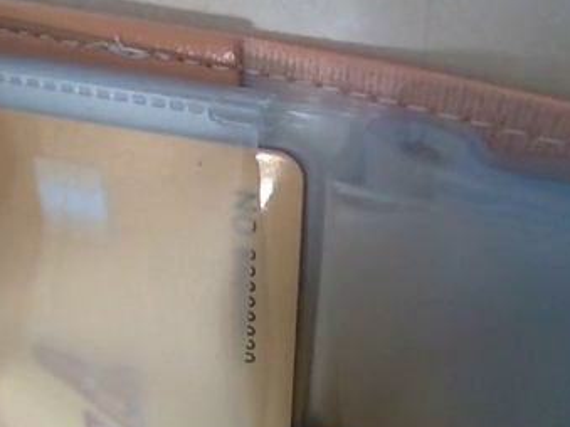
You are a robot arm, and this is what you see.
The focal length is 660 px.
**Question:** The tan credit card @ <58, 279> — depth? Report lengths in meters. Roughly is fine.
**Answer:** It's roughly 0.09 m from the lens.

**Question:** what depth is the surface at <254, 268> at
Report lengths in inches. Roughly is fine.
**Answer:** 3 in from the camera.

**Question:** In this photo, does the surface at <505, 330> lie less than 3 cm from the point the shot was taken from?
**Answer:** no

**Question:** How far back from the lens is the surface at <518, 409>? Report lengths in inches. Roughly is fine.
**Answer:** It's 3 in away.

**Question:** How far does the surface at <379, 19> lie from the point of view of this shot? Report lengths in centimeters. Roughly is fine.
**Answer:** About 6 cm.

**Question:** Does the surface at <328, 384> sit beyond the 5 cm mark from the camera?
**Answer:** yes

